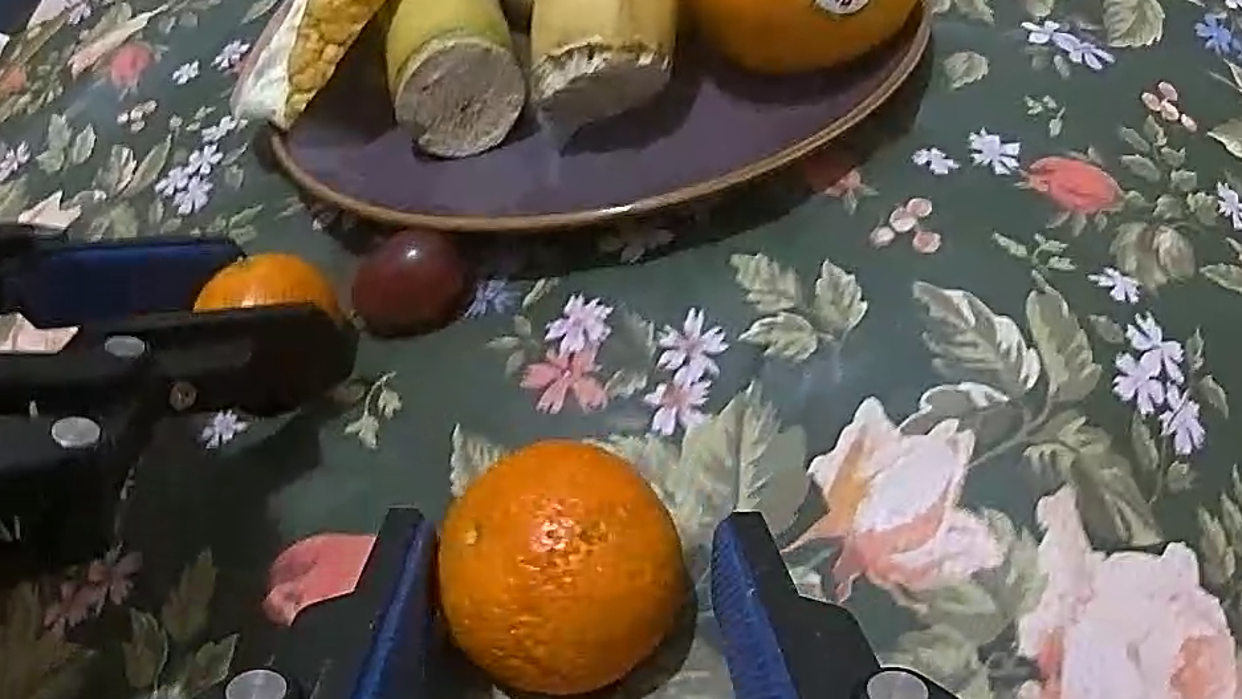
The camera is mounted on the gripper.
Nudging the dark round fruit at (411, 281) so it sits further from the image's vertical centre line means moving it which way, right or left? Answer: left
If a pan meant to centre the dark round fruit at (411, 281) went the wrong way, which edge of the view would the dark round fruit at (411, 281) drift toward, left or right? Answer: left
